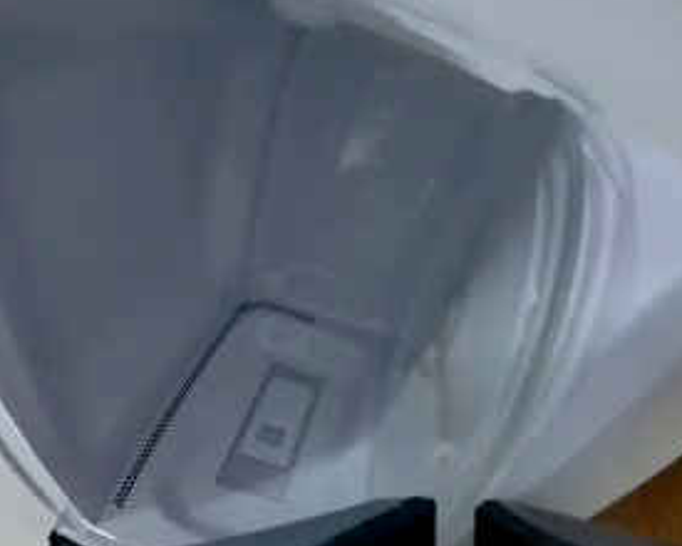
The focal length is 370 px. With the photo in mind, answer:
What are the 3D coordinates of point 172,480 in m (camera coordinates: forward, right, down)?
(0.247, -0.127, 0.141)

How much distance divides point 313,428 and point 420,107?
0.922 feet

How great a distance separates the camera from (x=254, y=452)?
0.973 ft

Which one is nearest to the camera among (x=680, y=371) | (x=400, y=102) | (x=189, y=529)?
(x=680, y=371)

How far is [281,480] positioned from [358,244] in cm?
21.0

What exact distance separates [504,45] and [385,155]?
26.7 centimetres

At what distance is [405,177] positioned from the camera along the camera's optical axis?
0.298 metres

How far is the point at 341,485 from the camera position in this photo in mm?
273

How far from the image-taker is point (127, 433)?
0.790ft

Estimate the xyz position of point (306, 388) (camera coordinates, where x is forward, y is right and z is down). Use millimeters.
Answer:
(358, -36, 110)

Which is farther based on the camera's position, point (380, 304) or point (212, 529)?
point (380, 304)

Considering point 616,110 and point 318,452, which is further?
point 318,452

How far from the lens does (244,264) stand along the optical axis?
1.223 feet

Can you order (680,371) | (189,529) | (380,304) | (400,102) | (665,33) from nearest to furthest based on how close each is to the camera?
(665,33) < (680,371) < (189,529) < (400,102) < (380,304)

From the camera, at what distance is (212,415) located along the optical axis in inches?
12.04

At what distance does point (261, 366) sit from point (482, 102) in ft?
0.979

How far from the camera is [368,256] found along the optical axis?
344 millimetres

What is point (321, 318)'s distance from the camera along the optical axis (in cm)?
39.6

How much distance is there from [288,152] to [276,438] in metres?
0.237

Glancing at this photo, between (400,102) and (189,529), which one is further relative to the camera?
(400,102)

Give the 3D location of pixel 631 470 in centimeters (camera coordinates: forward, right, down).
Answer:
(6.5, 6.9, 4.9)

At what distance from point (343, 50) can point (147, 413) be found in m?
0.291

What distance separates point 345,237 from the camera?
0.340 m
